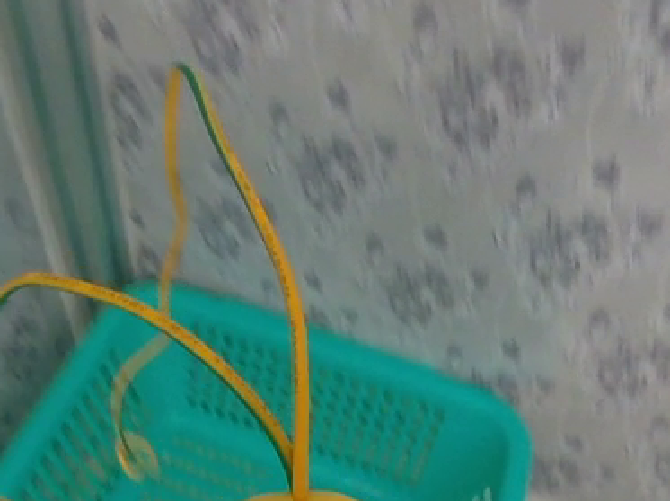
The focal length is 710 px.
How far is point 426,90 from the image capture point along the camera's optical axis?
294mm

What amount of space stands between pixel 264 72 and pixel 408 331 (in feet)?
0.567

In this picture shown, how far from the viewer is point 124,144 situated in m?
0.377

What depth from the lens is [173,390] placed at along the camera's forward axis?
1.557 ft

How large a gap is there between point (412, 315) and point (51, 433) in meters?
0.208

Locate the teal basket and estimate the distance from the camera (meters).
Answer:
(406, 421), 0.432 meters

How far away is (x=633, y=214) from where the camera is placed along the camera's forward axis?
304 mm

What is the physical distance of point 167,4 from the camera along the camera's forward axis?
1.002 ft

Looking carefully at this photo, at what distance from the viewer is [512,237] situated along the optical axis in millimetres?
334

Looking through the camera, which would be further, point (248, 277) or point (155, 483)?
point (155, 483)

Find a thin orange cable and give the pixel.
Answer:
(293, 325)

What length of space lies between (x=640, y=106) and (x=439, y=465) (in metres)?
0.259

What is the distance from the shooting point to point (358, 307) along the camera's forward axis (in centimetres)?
40.9

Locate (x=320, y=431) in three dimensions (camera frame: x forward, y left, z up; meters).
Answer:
(0.464, 0.010, -0.120)

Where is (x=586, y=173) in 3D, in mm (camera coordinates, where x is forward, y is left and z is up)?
(297, -103, 32)

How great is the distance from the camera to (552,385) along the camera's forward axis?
0.399 metres

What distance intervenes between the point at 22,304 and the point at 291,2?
24.1cm

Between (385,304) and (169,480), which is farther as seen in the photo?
(169,480)

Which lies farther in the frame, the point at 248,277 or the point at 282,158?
the point at 248,277
